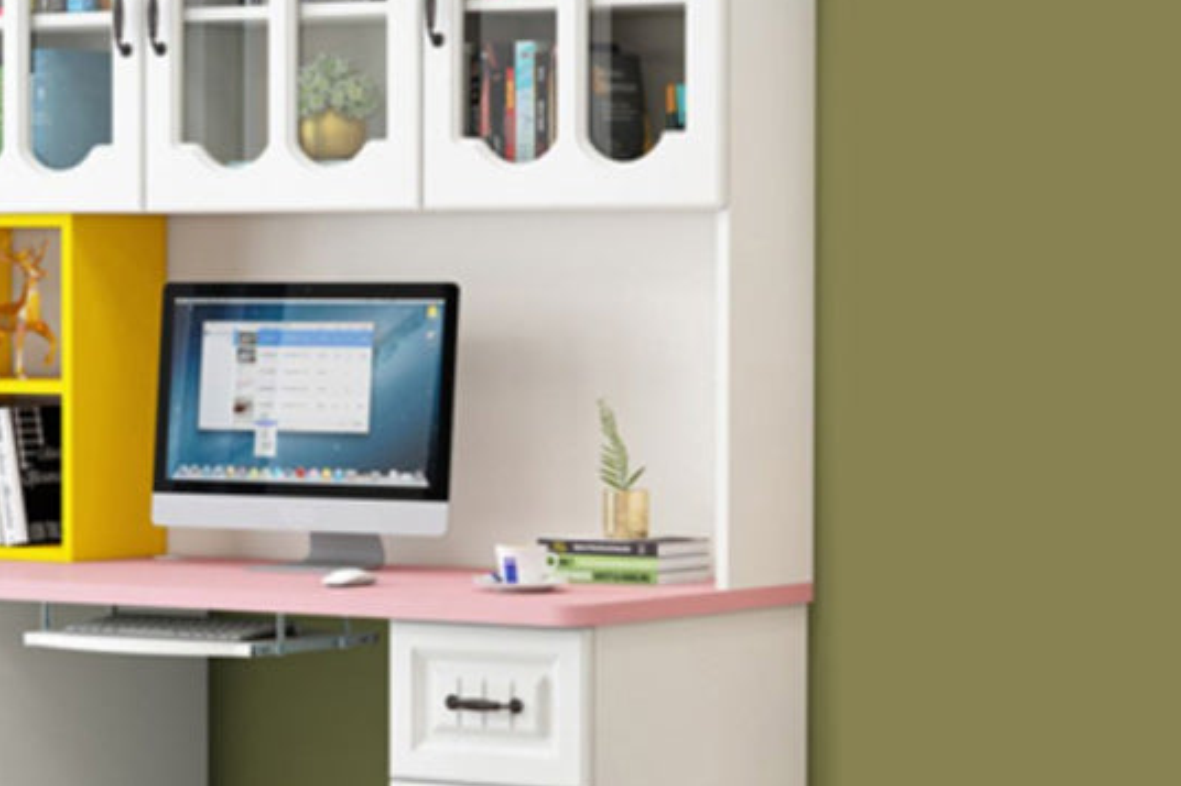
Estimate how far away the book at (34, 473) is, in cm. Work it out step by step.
Edges: (35, 402), (37, 545)
True size: about 22.5 cm
Size in the image = sqrt((37 - 35)^2 + (545 - 402)^2) = 143 px
Focal length: about 4870 px
Distance = focal length * true size / size in the image = 4870 * 22.5 / 143 = 766.3 cm
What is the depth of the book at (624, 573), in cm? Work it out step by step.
Edges: (557, 570), (711, 574)
True size: about 21.6 cm
Size in the image = sqrt((711 - 557)^2 + (574 - 570)^2) = 154 px
Distance = focal length * true size / size in the image = 4870 * 21.6 / 154 = 683.1 cm
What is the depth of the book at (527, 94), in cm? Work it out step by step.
Edges: (526, 40), (525, 162)
True size: about 17.3 cm
Size in the image = sqrt((526 - 525)^2 + (162 - 40)^2) = 122 px
Distance = focal length * true size / size in the image = 4870 * 17.3 / 122 = 690.6 cm
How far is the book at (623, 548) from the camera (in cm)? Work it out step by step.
Edges: (544, 547), (709, 546)
True size: about 23.3 cm
Size in the image = sqrt((709 - 544)^2 + (547 - 546)^2) = 165 px
Distance = focal length * true size / size in the image = 4870 * 23.3 / 165 = 687.7 cm
